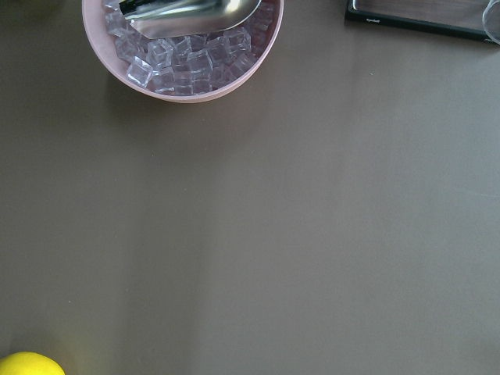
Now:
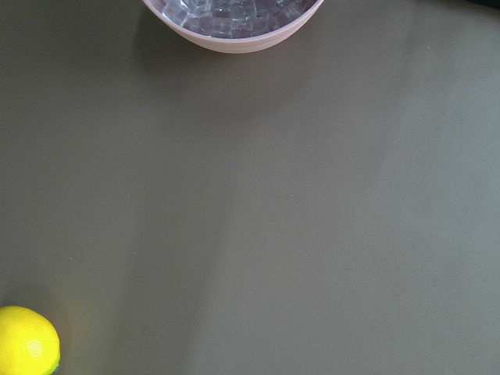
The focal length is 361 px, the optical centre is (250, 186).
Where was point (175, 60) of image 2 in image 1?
[145, 109]
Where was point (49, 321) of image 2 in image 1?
[55, 362]
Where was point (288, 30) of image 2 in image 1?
[242, 80]
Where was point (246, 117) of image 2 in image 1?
[215, 154]
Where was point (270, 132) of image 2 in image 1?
[239, 165]
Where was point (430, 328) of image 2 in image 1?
[400, 326]
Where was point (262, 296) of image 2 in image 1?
[248, 315]
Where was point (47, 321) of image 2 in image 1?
[53, 362]
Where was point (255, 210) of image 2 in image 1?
[232, 238]
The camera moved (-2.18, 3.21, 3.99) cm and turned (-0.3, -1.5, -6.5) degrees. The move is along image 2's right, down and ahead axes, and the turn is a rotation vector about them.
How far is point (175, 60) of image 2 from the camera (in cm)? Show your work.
In image 1: (145, 109)
Lens distortion: small
Corrected for the turn = (145, 109) rotated by (0.3, 1.5, 6.5) degrees = (164, 97)
Shift in y = 97 - 60 = 37 px
Pixels from centre = 97 - 186 = -89 px
Depth = (focal length · move down - pixels from centre · move ahead) / shift = (361 · 3.21 - (-89) · 3.99) / 37 = (1158.81 - (-355.11)) / 37 = 1513.92 / 37 = 40.9 cm
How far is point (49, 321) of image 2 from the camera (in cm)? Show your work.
In image 1: (55, 362)
Lens distortion: small
Corrected for the turn = (55, 362) rotated by (0.3, 1.5, 6.5) degrees = (49, 335)
Shift in y = 335 - 321 = 14 px
Pixels from centre = 335 - 186 = 149 px
Depth = (focal length · move down - pixels from centre · move ahead) / shift = (361 · 3.21 - 149 · 3.99) / 14 = (1158.81 - 594.51) / 14 = 564.3 / 14 = 40.3 cm
